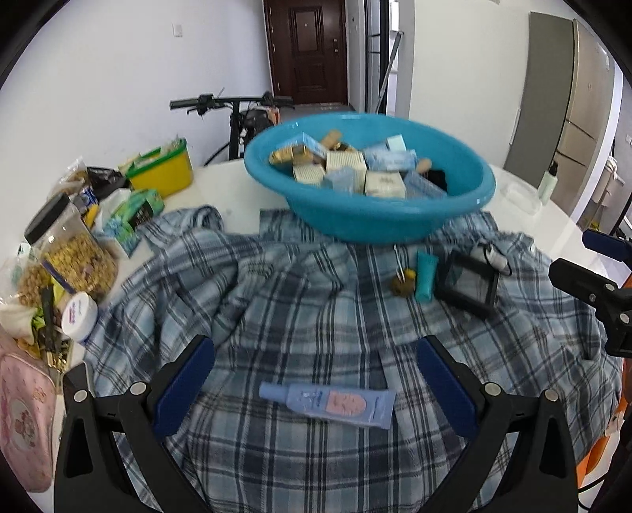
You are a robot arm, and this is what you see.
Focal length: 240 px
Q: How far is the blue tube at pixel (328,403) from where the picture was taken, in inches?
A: That's 7.0 inches.
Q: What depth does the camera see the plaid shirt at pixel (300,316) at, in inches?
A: Its depth is about 9.6 inches.
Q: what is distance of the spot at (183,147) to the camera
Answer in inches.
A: 15.3 inches, roughly.
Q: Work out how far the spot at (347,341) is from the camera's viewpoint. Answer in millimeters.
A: Estimated at 220 millimeters.
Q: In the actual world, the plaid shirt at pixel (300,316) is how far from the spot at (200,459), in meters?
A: Just about 0.178 meters.
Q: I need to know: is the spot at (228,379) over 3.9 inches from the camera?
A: Yes
